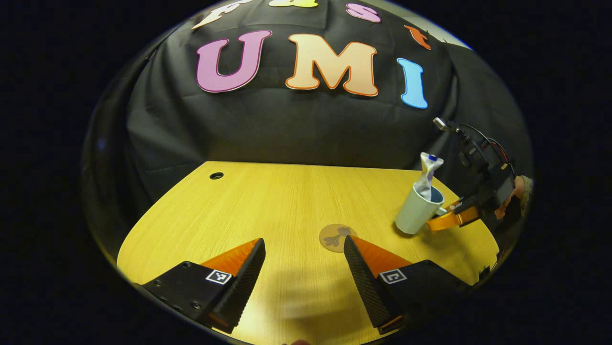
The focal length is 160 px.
For the surface at (x=408, y=173) versus the surface at (x=318, y=102), closer to the camera is the surface at (x=318, y=102).
From the viewpoint of this photo, the surface at (x=357, y=166) is 62.9 cm away.
The distance separating the surface at (x=283, y=80) and the surface at (x=318, y=102) is roughly 14.8 cm.
